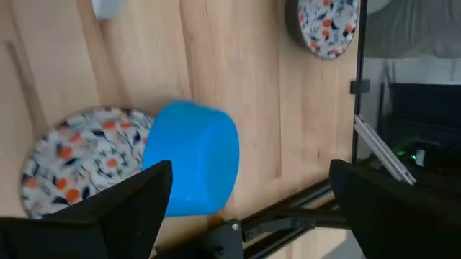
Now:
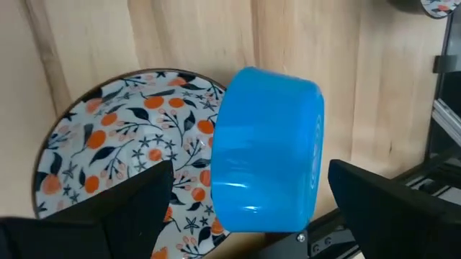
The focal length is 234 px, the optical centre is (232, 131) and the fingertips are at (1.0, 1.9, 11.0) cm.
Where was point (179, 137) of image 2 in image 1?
[130, 150]
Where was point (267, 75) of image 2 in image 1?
[187, 106]
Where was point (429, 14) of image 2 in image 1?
[322, 57]
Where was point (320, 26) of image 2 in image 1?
[245, 66]
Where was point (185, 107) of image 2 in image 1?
[132, 128]
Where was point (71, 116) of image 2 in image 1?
[47, 138]
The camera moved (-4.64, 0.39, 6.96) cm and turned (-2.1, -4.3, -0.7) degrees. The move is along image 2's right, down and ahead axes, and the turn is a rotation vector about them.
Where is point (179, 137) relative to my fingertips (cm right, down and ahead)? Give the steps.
Same point in image 1: (130, 150)
Lens distortion: small
Corrected for the turn = (130, 150) rotated by (2.1, 4.3, 0.7) degrees = (150, 140)
Parallax in x = 150 - 179 = -29 px
Pixels from centre = 150 - 232 = -82 px
Depth = (focal length × move right - pixels from centre × move ahead) / parallax = (234 × (-4.64) - (-82) × 6.96) / (-29) = (-1085.76 - (-570.72)) / (-29) = -515.04 / (-29) = 17.8 cm
Right of the camera = (x - centre x) × depth / focal length = (179 - 232) × 17.8 / 234 = -4.0 cm
Down from the camera = (y - centre y) × depth / focal length = (137 - 131) × 17.8 / 234 = 0.5 cm
Offset = (right, down, depth) - fingertips = (-4.0, 0.5, 17.8) - (1.0, 1.9, 11.0) = (-5.0, -1.4, 6.8) cm
Is that point where the fingertips would close? no
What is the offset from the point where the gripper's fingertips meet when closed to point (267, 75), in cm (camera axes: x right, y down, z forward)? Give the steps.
Same point in image 1: (187, 106)
Lens distortion: small
Corrected for the turn = (187, 106) rotated by (2.1, 4.3, 0.7) degrees = (205, 97)
Parallax in x = 205 - 267 = -62 px
Pixels from centre = 205 - 232 = -27 px
Depth = (focal length × move right - pixels from centre × move ahead) / parallax = (234 × (-4.64) - (-27) × 6.96) / (-62) = (-1085.76 - (-187.92)) / (-62) = -897.84 / (-62) = 14.5 cm
Right of the camera = (x - centre x) × depth / focal length = (267 - 232) × 14.5 / 234 = 2.2 cm
Down from the camera = (y - centre y) × depth / focal length = (75 - 131) × 14.5 / 234 = -3.5 cm
Offset = (right, down, depth) - fingertips = (2.2, -3.5, 14.5) - (1.0, 1.9, 11.0) = (1.2, -5.4, 3.5) cm
Is that point where the fingertips would close? no
